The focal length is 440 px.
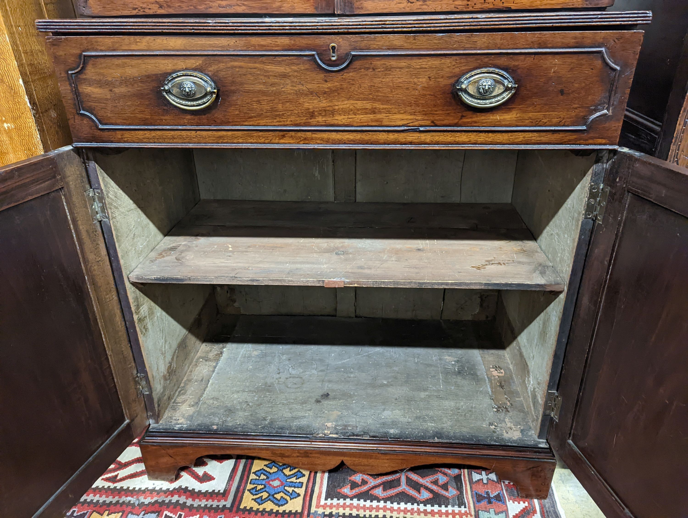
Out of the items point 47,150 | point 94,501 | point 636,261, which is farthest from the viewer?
point 94,501

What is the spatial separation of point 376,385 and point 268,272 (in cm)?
55

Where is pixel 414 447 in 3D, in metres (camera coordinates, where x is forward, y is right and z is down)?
(1.16, 0.19, 0.50)

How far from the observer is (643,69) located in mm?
1037

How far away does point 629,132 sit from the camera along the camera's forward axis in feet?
3.56

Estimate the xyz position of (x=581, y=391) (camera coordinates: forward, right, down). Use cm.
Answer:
(98, 54, 30)

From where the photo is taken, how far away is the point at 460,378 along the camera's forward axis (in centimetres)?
139

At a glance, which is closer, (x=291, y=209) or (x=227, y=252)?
(x=227, y=252)

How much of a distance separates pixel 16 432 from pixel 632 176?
48.0 inches

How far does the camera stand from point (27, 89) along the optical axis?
37.7 inches

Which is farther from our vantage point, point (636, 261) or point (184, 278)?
point (184, 278)

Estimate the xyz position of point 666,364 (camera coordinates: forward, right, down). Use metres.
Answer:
(0.75, 0.55, 0.18)

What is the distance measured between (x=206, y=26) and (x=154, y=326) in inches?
30.4

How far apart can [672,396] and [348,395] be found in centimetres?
82

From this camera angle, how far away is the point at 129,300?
106 centimetres

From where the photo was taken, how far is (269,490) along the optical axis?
4.04 ft

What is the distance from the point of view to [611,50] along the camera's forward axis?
2.51 ft

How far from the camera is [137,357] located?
3.68ft

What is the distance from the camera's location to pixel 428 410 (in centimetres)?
127

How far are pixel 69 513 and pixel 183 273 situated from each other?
0.76 meters

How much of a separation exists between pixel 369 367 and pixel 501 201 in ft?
2.35

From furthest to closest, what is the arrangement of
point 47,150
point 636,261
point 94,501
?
point 94,501, point 47,150, point 636,261

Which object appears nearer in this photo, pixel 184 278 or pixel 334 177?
pixel 184 278
